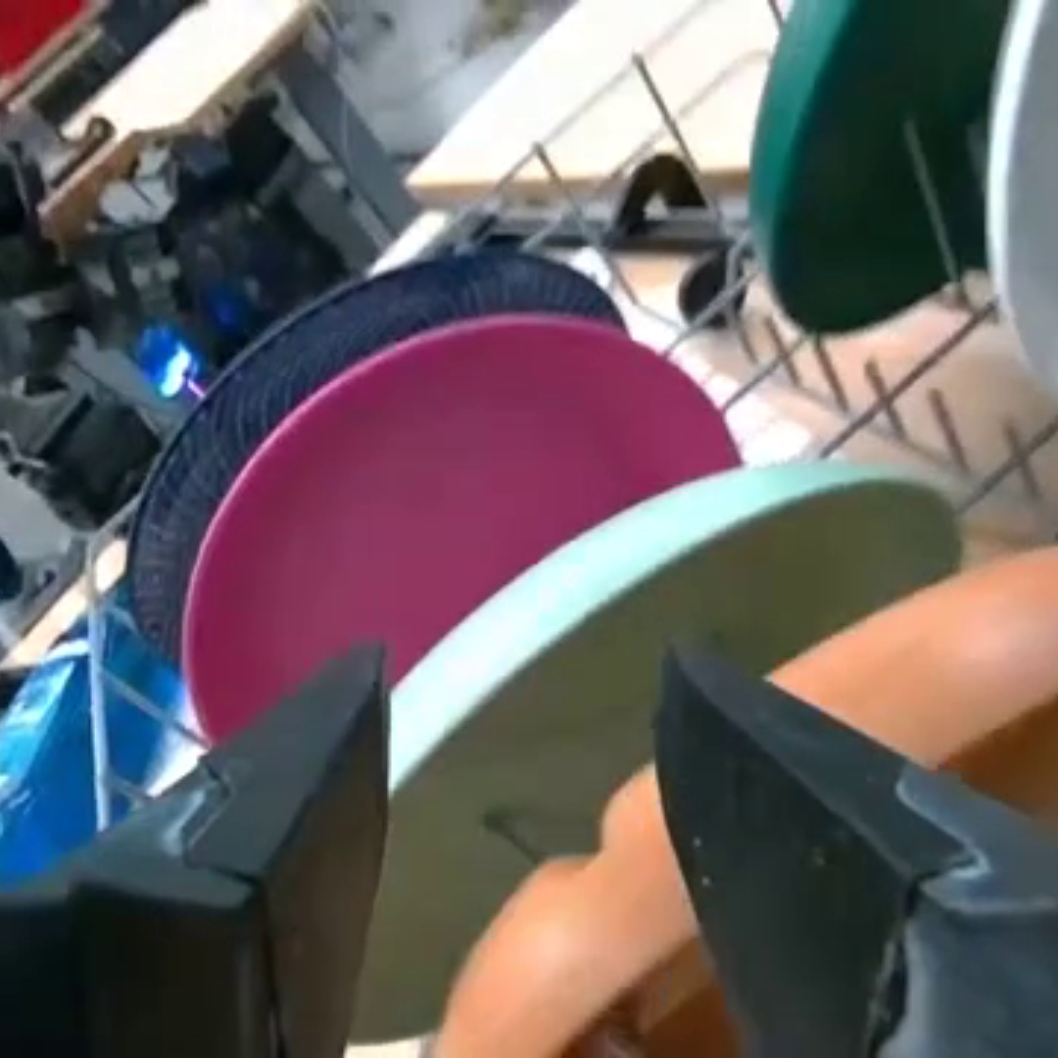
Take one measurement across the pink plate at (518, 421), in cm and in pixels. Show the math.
Physical size ≈ 16.1 cm
Edge pixels: (182, 645), (646, 351)
Size in pixels = √((646 - 182)² + (645 - 351)²) = 549 px
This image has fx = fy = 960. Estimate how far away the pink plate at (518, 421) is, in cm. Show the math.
Depth = focal length · physical size / size in pixels = 960 · 16.1 / 549 = 28.2 cm
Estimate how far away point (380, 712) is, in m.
0.089
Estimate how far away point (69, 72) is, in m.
3.984
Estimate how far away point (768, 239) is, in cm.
31.2
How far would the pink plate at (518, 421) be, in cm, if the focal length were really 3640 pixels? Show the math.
Depth = focal length · physical size / size in pixels = 3640 · 16.1 / 549 = 106.7 cm
